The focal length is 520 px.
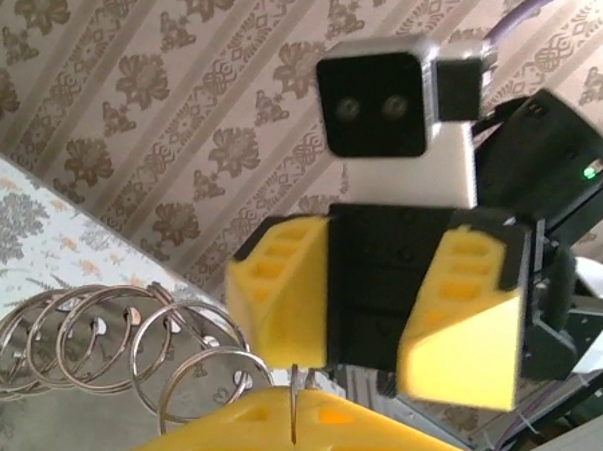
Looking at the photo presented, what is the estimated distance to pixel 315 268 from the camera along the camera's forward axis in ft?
0.612

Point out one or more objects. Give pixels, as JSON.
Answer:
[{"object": "keyring", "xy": [105, 329]}]

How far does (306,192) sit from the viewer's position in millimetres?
690

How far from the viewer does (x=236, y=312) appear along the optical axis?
0.164m

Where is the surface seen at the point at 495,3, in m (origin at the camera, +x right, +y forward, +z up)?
(0.215, 0.582, 0.247)

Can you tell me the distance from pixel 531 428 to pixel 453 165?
0.703 metres

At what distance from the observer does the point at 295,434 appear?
7.3 cm

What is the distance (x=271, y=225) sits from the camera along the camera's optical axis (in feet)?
0.648

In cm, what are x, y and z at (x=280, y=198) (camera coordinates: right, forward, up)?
(-2.8, 69.5, 3.6)

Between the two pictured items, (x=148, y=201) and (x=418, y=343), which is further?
(x=148, y=201)

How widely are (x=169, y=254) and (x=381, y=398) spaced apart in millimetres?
379

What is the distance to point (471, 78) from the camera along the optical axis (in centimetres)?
18.3

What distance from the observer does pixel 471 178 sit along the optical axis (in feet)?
0.660

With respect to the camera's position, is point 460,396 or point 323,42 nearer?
point 460,396

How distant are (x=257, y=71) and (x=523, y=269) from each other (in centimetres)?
52.1

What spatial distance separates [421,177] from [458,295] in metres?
0.066

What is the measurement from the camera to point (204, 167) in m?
0.677

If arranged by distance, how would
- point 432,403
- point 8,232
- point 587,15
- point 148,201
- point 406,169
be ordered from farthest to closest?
point 432,403, point 148,201, point 587,15, point 8,232, point 406,169
